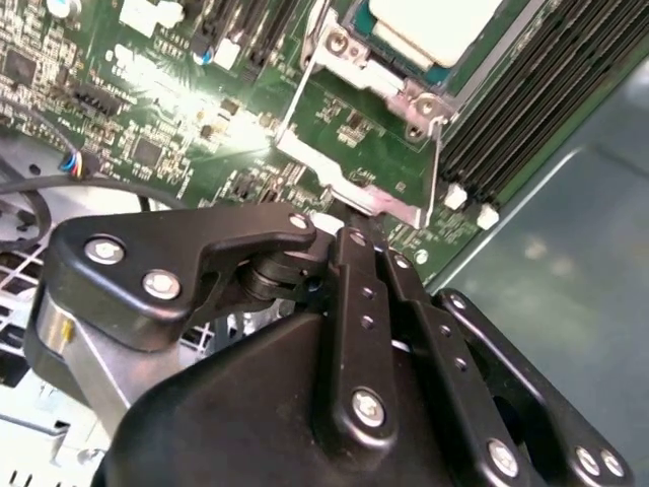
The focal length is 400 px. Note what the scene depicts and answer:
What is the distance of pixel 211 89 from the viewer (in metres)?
0.17

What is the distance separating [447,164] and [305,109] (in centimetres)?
7.1

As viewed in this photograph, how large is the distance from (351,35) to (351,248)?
9.3 centimetres

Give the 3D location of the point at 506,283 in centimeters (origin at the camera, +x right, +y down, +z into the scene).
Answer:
(8.4, 1.9, 18.2)

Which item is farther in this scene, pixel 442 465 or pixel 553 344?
pixel 553 344

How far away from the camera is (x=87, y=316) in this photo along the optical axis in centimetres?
6.8

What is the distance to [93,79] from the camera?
0.557 ft

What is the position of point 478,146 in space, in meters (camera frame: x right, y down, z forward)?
(0.071, -0.044, 0.184)

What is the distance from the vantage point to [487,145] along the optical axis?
0.18m

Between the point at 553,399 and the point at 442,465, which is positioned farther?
the point at 553,399

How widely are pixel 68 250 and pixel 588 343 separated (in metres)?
0.15

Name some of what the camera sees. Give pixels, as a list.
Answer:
- cpu cover [390,203]

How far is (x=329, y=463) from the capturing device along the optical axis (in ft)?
0.19

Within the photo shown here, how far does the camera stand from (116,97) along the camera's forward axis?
174 mm

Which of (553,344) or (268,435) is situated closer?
(268,435)

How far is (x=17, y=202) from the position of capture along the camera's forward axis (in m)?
0.22

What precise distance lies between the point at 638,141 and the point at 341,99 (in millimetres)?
119

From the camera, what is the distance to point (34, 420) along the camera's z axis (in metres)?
0.16
